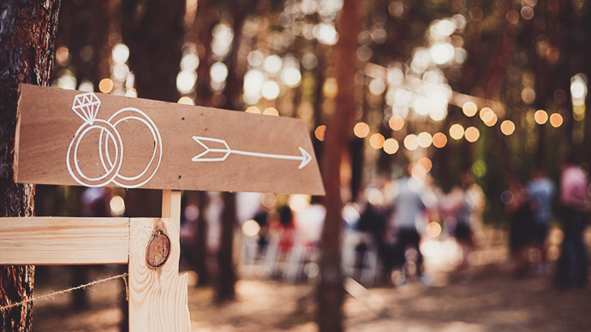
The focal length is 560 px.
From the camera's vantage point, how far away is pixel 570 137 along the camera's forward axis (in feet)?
30.2

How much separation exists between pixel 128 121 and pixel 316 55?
1646 centimetres

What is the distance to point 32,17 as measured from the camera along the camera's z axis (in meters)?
2.27

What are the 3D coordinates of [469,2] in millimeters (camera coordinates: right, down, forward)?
(5302, -4990, 17156)

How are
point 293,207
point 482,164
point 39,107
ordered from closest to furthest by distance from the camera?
point 39,107 → point 293,207 → point 482,164

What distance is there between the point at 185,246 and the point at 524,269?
6.71 meters

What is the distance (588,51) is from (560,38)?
3514 millimetres

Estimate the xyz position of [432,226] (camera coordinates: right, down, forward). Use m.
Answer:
(4.50, 1.99, 18.58)

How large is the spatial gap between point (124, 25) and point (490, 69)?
38.1 ft

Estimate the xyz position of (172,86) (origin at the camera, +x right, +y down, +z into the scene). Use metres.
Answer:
(-1.18, -0.76, 5.43)

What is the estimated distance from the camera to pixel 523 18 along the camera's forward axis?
1650 cm

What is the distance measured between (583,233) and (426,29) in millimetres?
11040

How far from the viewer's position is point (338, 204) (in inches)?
254

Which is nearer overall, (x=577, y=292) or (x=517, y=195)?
(x=577, y=292)

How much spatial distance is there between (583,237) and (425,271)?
140 inches

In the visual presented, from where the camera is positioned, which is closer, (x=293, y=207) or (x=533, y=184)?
(x=533, y=184)

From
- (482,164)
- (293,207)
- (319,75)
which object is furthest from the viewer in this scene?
(482,164)

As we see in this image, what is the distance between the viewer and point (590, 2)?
48.4 feet

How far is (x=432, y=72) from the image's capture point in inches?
815

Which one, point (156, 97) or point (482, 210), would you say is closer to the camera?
point (156, 97)

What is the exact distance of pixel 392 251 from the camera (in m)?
10.2

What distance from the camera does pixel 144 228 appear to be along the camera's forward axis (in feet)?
7.11

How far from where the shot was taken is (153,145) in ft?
7.30
